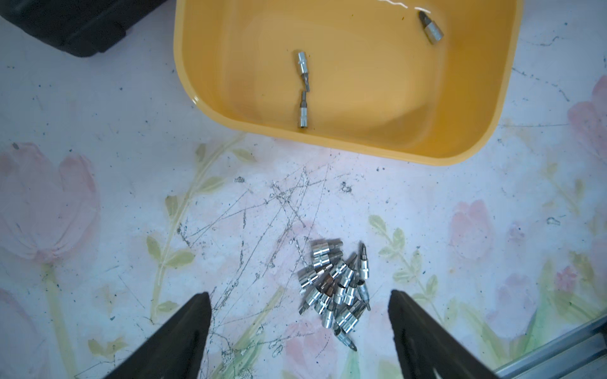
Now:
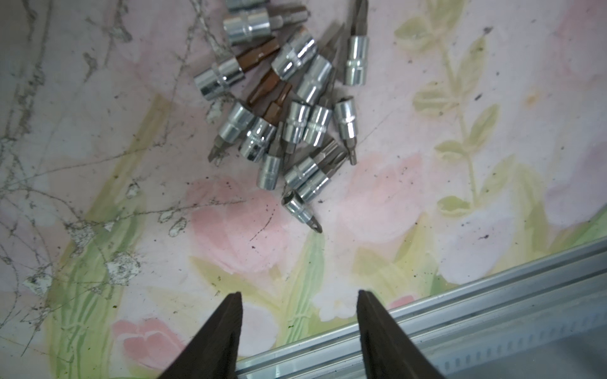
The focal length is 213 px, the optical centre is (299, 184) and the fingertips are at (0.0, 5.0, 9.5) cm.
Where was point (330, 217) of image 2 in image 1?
[360, 340]
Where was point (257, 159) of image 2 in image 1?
[323, 313]
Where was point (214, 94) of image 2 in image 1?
[305, 284]
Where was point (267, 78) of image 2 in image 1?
[328, 278]
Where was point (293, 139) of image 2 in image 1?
[339, 302]
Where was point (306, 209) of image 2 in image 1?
[347, 337]
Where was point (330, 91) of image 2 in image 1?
[353, 279]
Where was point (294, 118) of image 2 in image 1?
[339, 293]
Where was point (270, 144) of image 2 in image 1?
[328, 305]
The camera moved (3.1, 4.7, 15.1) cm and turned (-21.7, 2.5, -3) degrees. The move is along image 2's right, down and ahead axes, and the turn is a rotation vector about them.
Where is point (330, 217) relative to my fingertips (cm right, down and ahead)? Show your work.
In image 1: (360, 340)
Lens distortion: small, but non-square pixels can throw off triangulation
Depth ≈ 13.7 cm
Right of the camera = (x - centre x) · depth / focal length = (330 - 299) · 13.7 / 213 = 2.0 cm
Down from the camera = (y - centre y) · depth / focal length = (217 - 184) · 13.7 / 213 = 2.1 cm
From the fingertips = (right, down, depth) - fingertips = (2.0, 2.1, 13.7) - (0.0, 5.0, 9.5) = (2.0, -2.9, 4.2) cm
Would closing now pinch that exact spot? no
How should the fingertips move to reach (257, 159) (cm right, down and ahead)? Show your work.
In image 1: (323, 313)
Lens distortion: small, but non-square pixels can throw off triangulation
Depth ≈ 10.5 cm
Right of the camera = (x - centre x) · depth / focal length = (257 - 299) · 10.5 / 213 = -2.1 cm
Down from the camera = (y - centre y) · depth / focal length = (159 - 184) · 10.5 / 213 = -1.2 cm
From the fingertips = (right, down, depth) - fingertips = (-2.1, -1.2, 10.5) - (0.0, 5.0, 9.5) = (-2.1, -6.2, 1.0) cm
Would closing now pinch that exact spot? no
